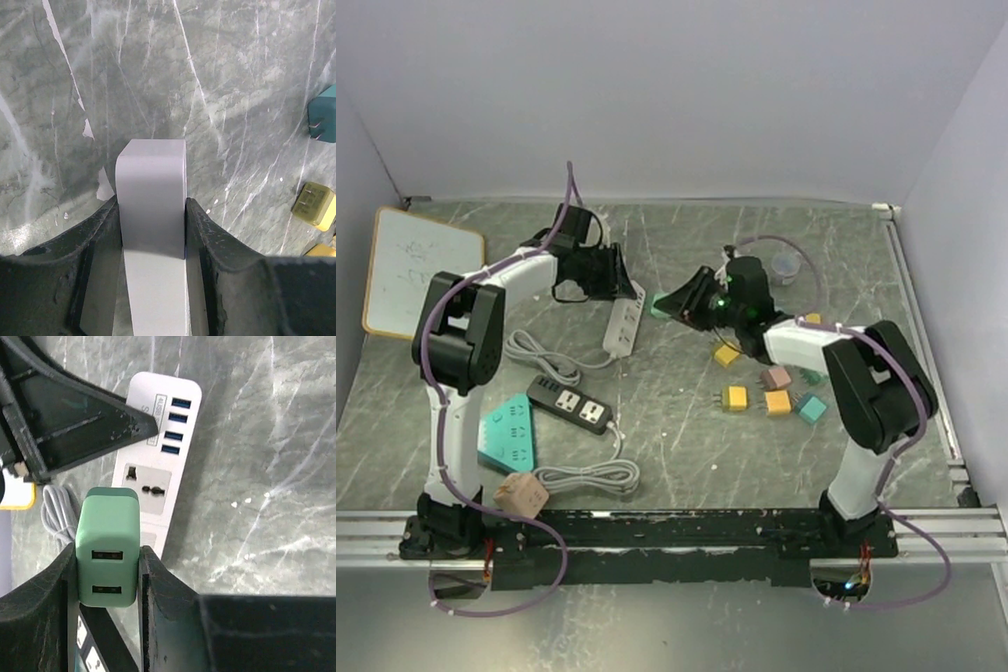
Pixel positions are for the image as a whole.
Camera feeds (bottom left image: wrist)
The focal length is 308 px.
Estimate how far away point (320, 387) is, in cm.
15.9
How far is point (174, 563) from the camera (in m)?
0.257
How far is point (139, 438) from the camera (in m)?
0.203
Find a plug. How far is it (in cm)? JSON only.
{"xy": [107, 547], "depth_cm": 12.6}
